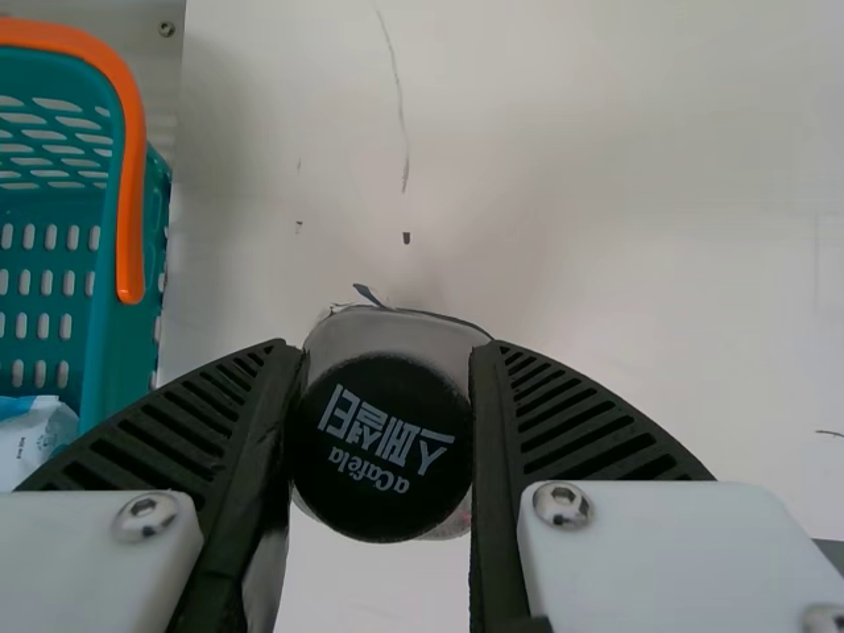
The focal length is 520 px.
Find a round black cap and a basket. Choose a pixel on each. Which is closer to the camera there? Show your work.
Round black cap: at (379, 441), depth ≈ 10.1 cm
Basket: at (83, 125), depth ≈ 30.1 cm
Depths: 10.1 < 30.1
Closer to the camera: round black cap
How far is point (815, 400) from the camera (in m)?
0.28
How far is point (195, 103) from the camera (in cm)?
27.9
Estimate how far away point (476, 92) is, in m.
0.28
